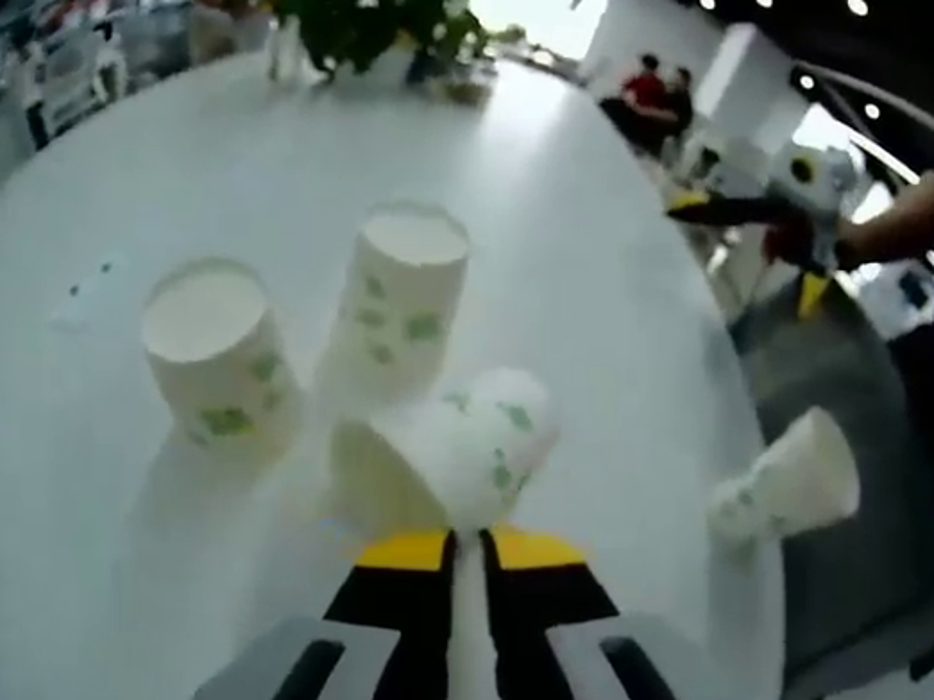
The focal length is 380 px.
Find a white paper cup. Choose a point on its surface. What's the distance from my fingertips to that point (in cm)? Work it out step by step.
Where the fingertips would meet: pixel (455, 513), depth: about 12.4 cm
White paper cup: pixel (410, 258), depth: about 15.2 cm
Ahead = object depth - fingertip depth = 15.2 - 12.4 = 2.8 cm
Right of the fingertips: about -1.9 cm
Down from the fingertips: about -9.5 cm
Straight-line distance = sqrt(ahead^2 + right^2 + down^2) = sqrt(2.8^2 + (-1.9)^2 + (-9.5)^2) = 10.1 cm
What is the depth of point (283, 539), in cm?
14.7
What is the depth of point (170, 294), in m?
0.110
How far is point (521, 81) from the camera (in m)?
1.012
